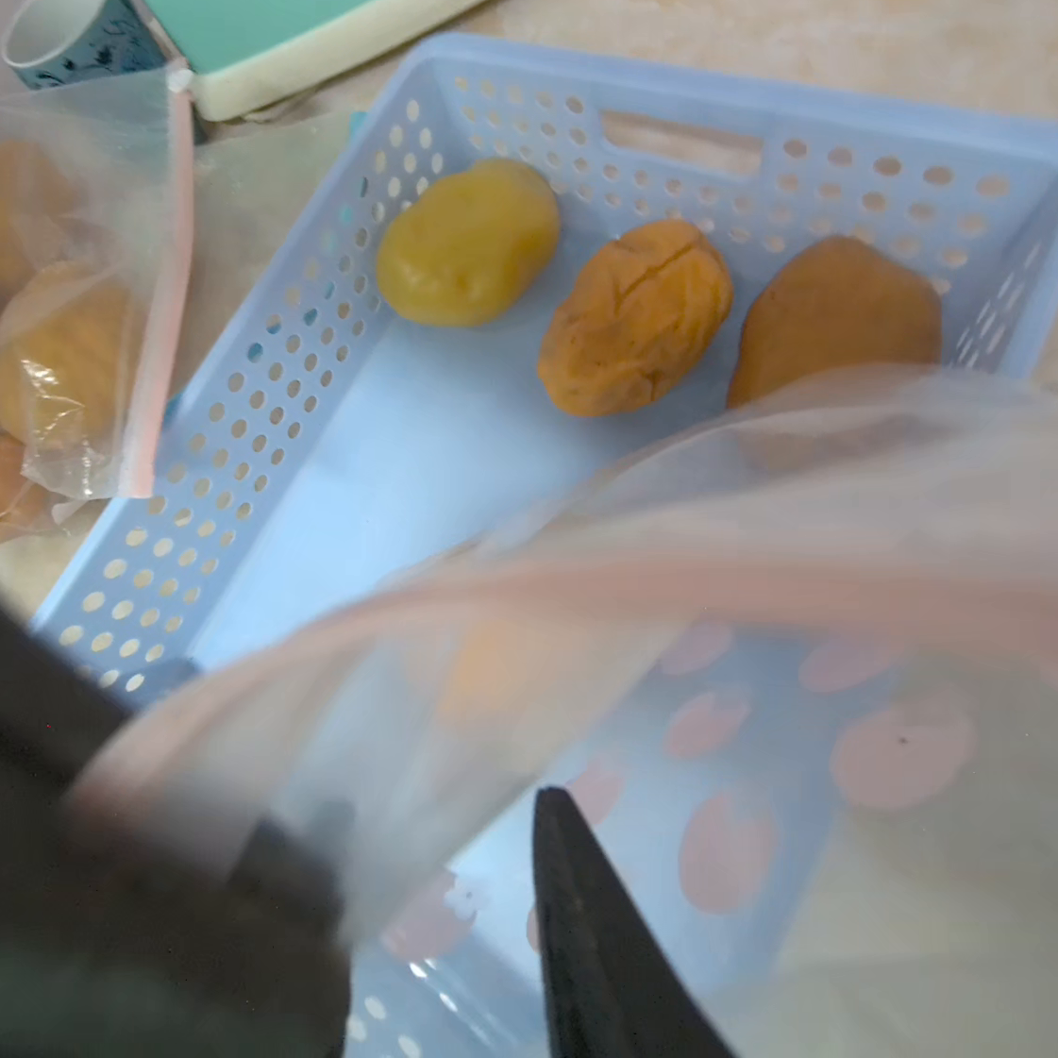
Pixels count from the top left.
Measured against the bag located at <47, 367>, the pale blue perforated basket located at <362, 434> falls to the right in the image.
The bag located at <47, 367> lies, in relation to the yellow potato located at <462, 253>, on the left side of it in the image.
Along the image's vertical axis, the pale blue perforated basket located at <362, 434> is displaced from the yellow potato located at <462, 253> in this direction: down.
